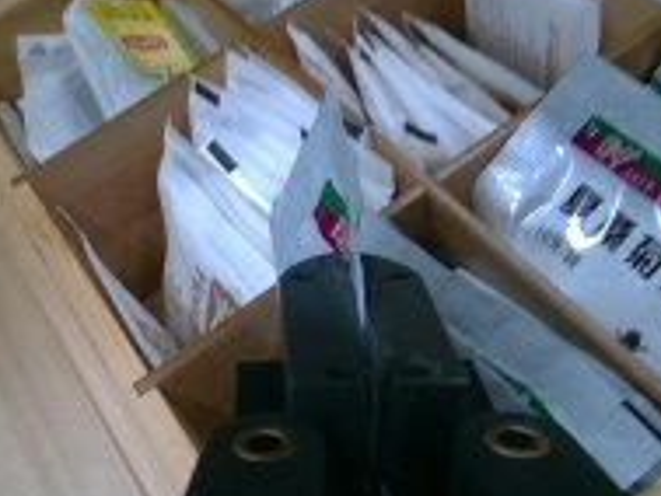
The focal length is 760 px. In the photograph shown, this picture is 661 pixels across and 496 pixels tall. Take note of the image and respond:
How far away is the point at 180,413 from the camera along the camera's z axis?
14.6 cm

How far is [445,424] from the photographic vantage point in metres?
0.08

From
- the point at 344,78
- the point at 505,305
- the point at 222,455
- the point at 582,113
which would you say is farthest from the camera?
the point at 344,78

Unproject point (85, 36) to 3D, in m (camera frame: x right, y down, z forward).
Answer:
(-0.068, -0.059, 0.207)

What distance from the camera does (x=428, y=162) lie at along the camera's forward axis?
16.5cm

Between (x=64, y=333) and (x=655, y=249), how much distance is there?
4.54 inches

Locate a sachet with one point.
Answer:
(323, 200)

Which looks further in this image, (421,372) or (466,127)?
(466,127)

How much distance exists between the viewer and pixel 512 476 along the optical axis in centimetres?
6.5

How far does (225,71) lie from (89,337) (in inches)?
3.09

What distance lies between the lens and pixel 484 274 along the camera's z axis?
15.1 centimetres

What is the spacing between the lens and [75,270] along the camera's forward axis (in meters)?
0.16

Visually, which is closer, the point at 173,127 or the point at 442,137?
the point at 442,137

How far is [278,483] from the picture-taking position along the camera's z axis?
62 mm

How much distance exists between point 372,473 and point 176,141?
12.1cm

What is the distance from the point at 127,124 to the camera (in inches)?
7.32

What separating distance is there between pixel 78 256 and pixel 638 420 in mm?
114

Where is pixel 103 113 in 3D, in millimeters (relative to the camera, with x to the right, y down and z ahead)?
(-62, -37, 203)
